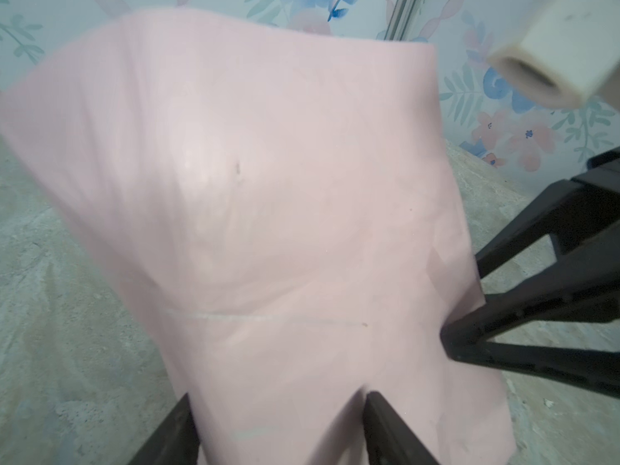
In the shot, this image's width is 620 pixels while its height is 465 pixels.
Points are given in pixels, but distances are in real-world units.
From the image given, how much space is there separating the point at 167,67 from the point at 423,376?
0.134 meters

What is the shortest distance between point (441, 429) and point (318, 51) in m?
0.147

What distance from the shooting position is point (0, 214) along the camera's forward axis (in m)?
0.231

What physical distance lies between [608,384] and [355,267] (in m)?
0.109

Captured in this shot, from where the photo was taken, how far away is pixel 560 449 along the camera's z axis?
218 mm

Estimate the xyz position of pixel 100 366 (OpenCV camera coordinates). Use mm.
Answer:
(-141, 84, 172)

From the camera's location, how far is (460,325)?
12.8 centimetres

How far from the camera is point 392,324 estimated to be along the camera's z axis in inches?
4.30

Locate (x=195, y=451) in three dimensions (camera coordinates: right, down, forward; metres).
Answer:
(-0.034, 0.060, 0.078)

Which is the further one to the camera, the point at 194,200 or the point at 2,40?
the point at 2,40

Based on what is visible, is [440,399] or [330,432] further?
[440,399]

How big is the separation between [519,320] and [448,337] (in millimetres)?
27

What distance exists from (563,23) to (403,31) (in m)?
0.694

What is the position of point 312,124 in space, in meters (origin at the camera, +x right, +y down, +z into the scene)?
(0.000, -0.030, 0.085)

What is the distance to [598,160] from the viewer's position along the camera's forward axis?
149 millimetres

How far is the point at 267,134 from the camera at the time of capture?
76 mm

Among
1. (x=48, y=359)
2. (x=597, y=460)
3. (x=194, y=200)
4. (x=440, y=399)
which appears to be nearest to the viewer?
(x=194, y=200)

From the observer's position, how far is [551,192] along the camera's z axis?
0.145 meters

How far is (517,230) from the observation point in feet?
0.467

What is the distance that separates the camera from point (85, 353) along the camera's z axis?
175mm

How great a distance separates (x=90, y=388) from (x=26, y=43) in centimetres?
38.1

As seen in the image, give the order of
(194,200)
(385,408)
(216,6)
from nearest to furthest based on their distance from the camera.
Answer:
(194,200), (385,408), (216,6)

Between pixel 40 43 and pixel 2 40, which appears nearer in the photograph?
pixel 2 40
